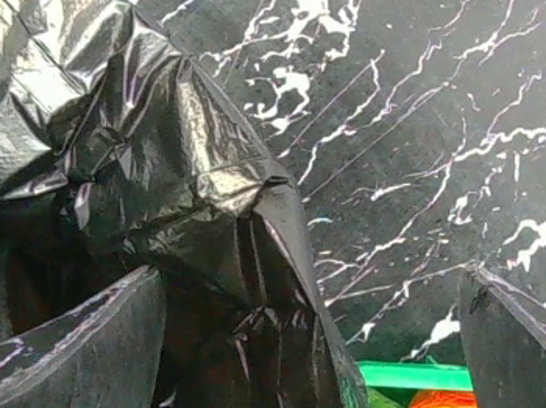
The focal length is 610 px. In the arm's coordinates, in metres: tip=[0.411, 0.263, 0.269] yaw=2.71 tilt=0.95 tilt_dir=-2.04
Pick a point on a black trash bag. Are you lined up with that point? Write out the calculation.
Black trash bag: at (53, 119)
Spot straight below the gripper: (314, 283)
Offset right in the image ≈ -0.058 m
Offset up in the image ≈ 0.037 m
Image right, in the arm's axes = (cos(yaw), sin(yaw)) = (cos(2.71), sin(2.71)) = (-0.908, 0.418)
Image up, in the arm's axes = (-sin(yaw), cos(yaw)) = (-0.418, -0.908)
Move = offset right · image right + offset up · image up = -0.058 · (-0.908, 0.418) + 0.037 · (-0.418, -0.908) = (0.037, -0.058) m
Goal = tip + move = (0.411, 0.263) + (0.037, -0.058) = (0.448, 0.205) m
Distance to move = √(0.037² + (-0.058)²) = 0.069 m
Lined up (within 0.02 m)? 0.069 ≥ 0.02, so no
